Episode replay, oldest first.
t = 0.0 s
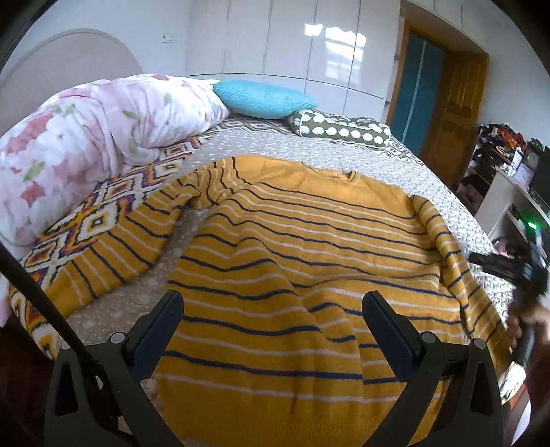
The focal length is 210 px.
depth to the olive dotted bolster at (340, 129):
73.1 cm
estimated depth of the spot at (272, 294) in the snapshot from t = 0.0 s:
20.8 cm
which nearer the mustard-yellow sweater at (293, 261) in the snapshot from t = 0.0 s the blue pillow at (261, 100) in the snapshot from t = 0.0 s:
The mustard-yellow sweater
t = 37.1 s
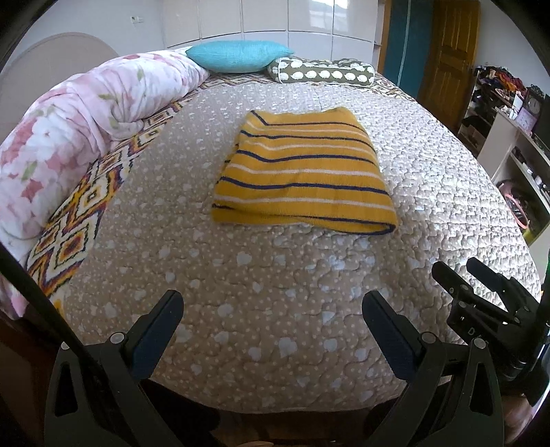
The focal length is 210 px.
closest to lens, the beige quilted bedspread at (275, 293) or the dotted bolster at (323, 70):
The beige quilted bedspread
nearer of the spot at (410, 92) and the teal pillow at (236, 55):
The teal pillow at (236, 55)
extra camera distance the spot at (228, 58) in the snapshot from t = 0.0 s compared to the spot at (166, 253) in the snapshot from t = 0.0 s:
131.3 cm
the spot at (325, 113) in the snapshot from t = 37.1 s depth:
30.6 cm
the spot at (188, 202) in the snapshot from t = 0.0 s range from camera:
34.0 cm
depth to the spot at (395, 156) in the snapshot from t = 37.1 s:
34.4 cm
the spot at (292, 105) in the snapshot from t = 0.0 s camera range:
73.3 cm
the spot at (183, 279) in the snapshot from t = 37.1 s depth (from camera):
20.5 cm
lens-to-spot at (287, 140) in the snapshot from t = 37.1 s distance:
26.2 cm
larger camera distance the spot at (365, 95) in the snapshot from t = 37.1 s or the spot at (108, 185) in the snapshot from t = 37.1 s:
The spot at (365, 95) in the snapshot from t = 37.1 s
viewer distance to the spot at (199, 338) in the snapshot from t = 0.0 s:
16.6 cm
